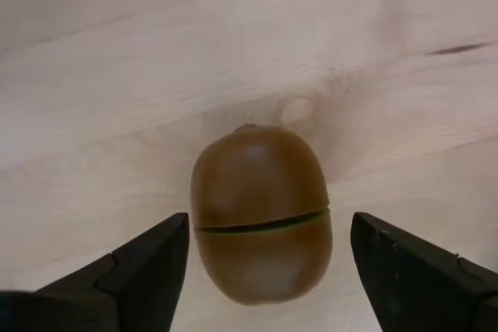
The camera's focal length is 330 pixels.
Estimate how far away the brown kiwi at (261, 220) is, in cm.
11.2
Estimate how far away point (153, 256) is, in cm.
7.1
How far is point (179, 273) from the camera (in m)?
0.09
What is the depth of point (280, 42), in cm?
14.0
